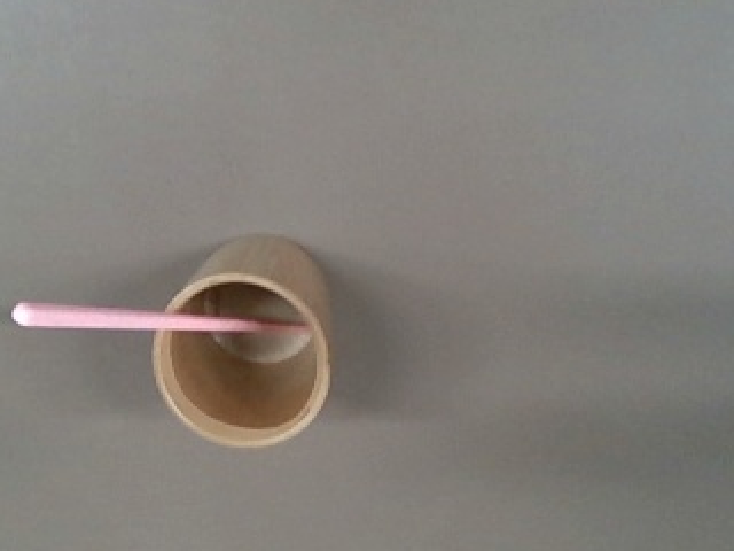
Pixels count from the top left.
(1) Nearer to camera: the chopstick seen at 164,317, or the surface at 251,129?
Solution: Pretty sure it's the chopstick seen at 164,317.
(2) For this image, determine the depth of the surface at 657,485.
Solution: Estimated at 551 millimetres.
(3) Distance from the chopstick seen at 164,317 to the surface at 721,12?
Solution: Just about 344 millimetres.
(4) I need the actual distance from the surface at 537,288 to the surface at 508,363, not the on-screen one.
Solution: About 48 millimetres.
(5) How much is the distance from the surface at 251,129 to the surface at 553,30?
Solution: roughly 176 millimetres
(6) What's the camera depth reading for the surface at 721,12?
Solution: That's 500 millimetres.
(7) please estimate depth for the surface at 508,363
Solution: Roughly 533 millimetres.
